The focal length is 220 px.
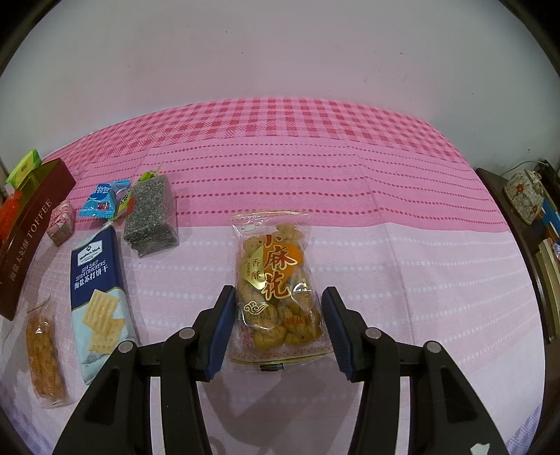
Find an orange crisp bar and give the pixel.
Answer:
[43,356]

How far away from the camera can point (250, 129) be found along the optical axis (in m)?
0.245

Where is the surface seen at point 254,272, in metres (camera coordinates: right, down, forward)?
(-0.013, 0.019, 0.116)

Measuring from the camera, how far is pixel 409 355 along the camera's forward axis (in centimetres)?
6.4

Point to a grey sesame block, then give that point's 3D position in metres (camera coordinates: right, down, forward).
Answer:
[152,220], at (-0.086, -0.012, 0.129)

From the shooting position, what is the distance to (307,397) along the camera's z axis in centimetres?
9.4

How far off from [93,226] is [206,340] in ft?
0.614

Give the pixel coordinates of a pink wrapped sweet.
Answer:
(61,228)

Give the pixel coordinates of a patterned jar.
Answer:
(525, 195)

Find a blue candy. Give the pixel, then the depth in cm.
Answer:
[102, 201], 15.0 cm

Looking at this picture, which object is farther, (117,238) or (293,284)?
(117,238)

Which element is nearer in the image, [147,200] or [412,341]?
[412,341]

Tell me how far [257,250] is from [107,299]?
4.16 inches

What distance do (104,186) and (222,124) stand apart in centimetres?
17.3

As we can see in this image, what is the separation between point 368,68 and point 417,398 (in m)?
0.423

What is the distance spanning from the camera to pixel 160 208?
13.6 cm

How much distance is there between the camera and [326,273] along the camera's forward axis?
0.138 metres

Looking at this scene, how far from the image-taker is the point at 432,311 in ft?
0.391

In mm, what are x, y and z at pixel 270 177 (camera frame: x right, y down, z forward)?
(-8, -55, 191)

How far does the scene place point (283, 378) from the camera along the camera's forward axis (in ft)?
0.330

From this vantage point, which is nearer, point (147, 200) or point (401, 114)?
point (147, 200)

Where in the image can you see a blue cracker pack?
(96, 290)

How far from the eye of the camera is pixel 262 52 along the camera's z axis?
0.831 feet
